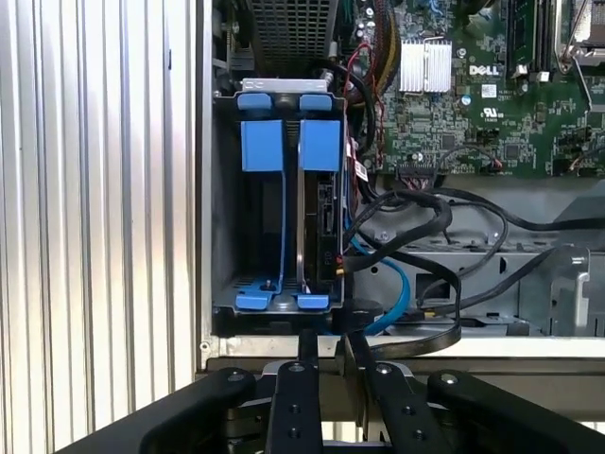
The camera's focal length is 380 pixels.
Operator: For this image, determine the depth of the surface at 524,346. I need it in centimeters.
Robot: Around 18.8 cm.
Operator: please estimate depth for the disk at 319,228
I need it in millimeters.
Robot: Around 202 mm.
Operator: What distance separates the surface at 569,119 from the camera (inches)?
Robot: Around 13.0 in.
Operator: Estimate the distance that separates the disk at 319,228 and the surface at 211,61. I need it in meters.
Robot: Around 0.099 m.
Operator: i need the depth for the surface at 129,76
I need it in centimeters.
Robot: Around 35.4 cm.
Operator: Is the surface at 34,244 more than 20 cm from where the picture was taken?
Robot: Yes.
